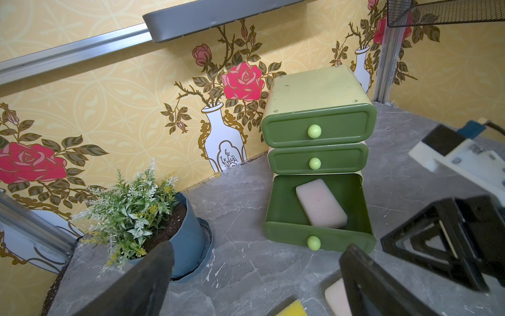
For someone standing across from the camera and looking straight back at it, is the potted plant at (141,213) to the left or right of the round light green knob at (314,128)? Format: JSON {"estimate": "right"}
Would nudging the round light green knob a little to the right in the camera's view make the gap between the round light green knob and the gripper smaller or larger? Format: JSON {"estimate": "larger"}
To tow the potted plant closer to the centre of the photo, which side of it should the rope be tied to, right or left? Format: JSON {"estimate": "right"}
